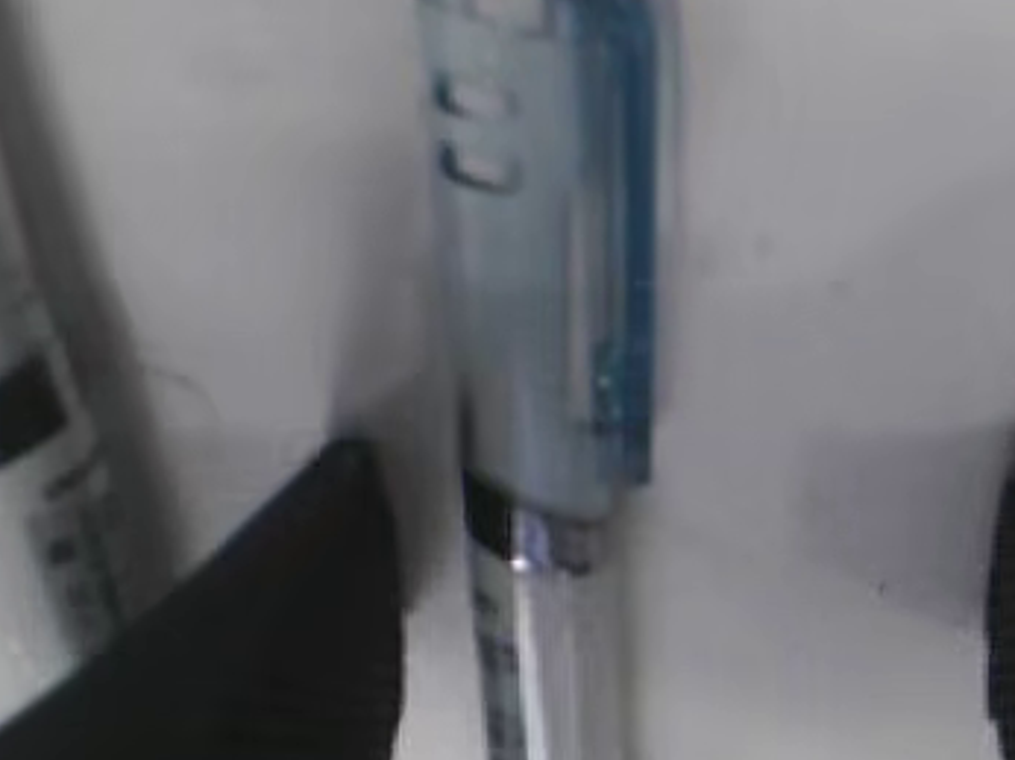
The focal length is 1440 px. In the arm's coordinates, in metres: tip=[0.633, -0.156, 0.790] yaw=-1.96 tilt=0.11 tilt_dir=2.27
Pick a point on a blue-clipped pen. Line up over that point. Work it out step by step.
Blue-clipped pen: pixel (535, 412)
Where the gripper would land: (687, 477)
Offset right in the image ~ -0.011 m
Offset up in the image ~ 0.014 m
Image right, in the arm's axes = (cos(yaw), sin(yaw)) = (cos(-1.96), sin(-1.96)) = (-0.379, -0.925)
Image up, in the arm's axes = (-sin(yaw), cos(yaw)) = (0.925, -0.379)
Move = offset right * image right + offset up * image up = -0.011 * (-0.379, -0.925) + 0.014 * (0.925, -0.379) = (0.017, 0.005) m
New position = tip + move = (0.633, -0.156) + (0.017, 0.005) = (0.650, -0.151) m
Distance to move = sqrt(0.017**2 + 0.005**2) = 0.018 m
Already lined up (within 0.02 m)? 0.018 < 0.02, so yes
